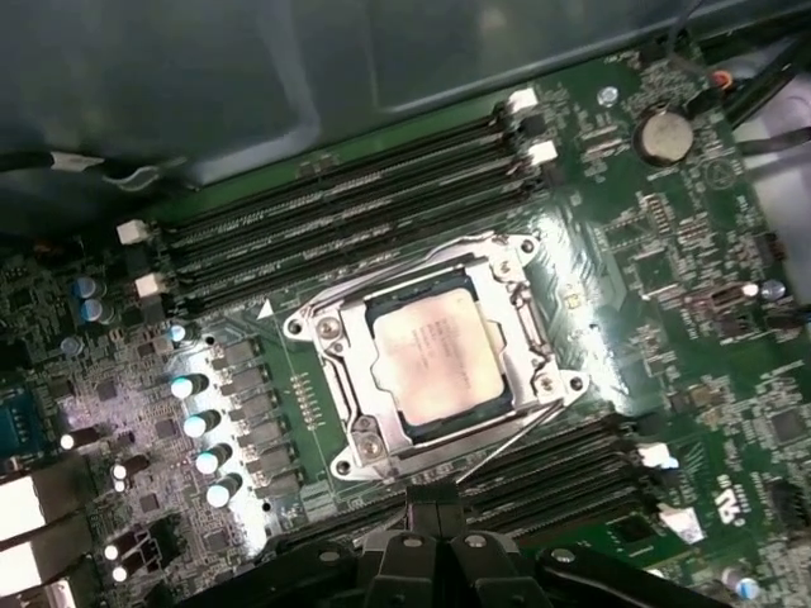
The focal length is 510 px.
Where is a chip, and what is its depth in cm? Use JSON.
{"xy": [437, 364], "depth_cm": 18.4}
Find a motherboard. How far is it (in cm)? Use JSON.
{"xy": [516, 291], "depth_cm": 18.9}
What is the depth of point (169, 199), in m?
0.191
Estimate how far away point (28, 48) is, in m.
0.107
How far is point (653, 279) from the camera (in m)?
0.196
